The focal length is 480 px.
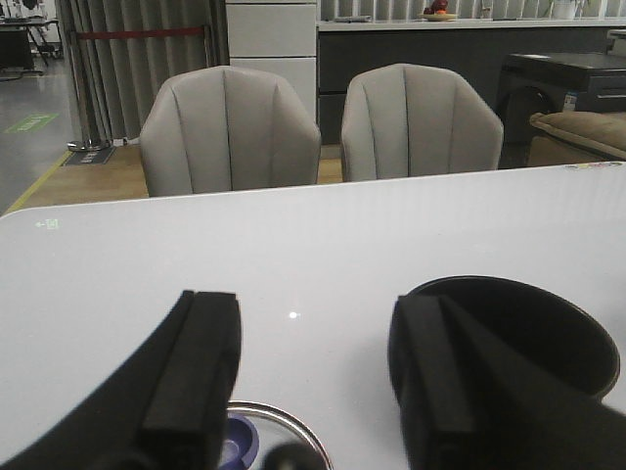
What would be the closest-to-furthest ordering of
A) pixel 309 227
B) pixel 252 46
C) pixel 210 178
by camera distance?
pixel 309 227
pixel 210 178
pixel 252 46

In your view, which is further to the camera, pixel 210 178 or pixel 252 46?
pixel 252 46

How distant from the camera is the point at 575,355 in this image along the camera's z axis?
397mm

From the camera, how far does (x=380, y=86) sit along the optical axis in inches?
54.37

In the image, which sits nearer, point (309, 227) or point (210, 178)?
point (309, 227)

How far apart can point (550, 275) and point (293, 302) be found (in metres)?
0.344

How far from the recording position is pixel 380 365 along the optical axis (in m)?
0.481

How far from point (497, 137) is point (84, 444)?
1402 millimetres

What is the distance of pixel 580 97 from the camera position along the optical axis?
184.8 centimetres

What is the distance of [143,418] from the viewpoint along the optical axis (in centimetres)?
7.3

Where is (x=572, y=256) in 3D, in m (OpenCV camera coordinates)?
(0.369, 0.061, 0.689)

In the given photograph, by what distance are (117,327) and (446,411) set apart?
53.0 centimetres

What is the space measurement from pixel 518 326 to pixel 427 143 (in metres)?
1.028

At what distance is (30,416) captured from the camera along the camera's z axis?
0.429m

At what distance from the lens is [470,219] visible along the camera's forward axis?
805 mm

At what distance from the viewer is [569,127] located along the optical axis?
1.696 m

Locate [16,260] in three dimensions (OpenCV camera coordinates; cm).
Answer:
(-41.9, 6.7, 68.2)

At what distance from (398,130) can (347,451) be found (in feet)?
3.690

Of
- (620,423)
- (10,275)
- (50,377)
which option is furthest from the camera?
(10,275)

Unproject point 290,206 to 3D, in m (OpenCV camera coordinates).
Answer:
(-0.041, -0.013, 0.860)

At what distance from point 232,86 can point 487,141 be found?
2.402 feet

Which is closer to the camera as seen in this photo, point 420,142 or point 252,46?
point 420,142

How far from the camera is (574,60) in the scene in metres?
2.023
